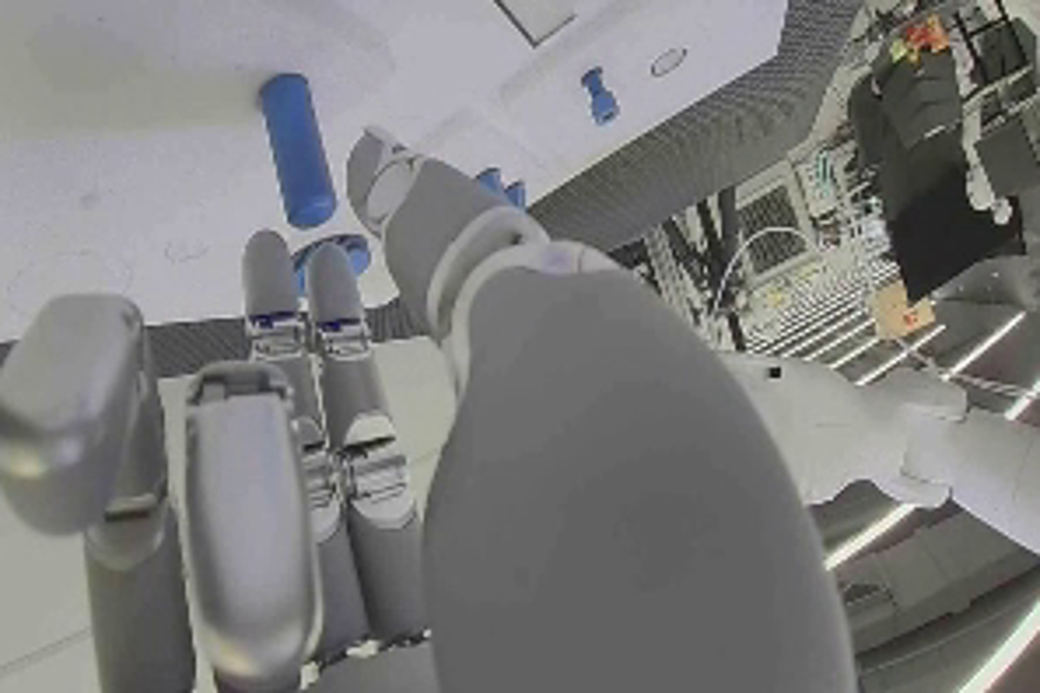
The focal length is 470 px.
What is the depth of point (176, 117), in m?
0.131
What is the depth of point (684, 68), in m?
0.234
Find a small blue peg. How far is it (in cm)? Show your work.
Pixel: (295, 152)
Endpoints: (279, 74), (315, 227)
Size in the image = sqrt((315 - 279)**2 + (227 - 74)**2) = 157 px
Actual size ~ 4.5 cm
Distance = focal length * actual size / size in the image = 470 * 4.5 / 157 = 13.5 cm
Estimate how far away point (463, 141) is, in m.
0.232
